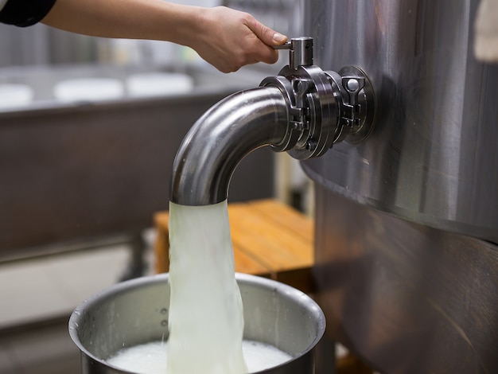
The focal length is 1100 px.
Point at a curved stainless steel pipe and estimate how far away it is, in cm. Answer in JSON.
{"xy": [226, 144], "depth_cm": 111.6}
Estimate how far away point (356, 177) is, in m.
1.25
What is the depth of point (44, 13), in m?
1.37
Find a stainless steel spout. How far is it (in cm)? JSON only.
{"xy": [274, 123], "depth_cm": 115.5}
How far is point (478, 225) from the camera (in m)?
1.15
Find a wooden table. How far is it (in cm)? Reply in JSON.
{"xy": [259, 242], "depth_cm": 182.0}
